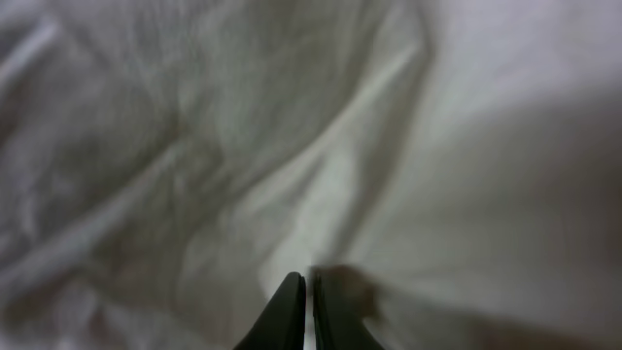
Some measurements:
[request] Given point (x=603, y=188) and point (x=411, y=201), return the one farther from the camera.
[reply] point (x=411, y=201)
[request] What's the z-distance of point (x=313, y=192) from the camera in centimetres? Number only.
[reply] 11.8
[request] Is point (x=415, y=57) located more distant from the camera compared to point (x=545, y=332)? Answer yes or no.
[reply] yes
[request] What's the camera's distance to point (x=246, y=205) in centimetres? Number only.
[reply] 12.2
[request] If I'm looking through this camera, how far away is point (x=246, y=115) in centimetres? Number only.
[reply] 12.6
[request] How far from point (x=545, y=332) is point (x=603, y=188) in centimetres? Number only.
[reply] 4.4
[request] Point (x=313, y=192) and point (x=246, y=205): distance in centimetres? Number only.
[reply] 2.7
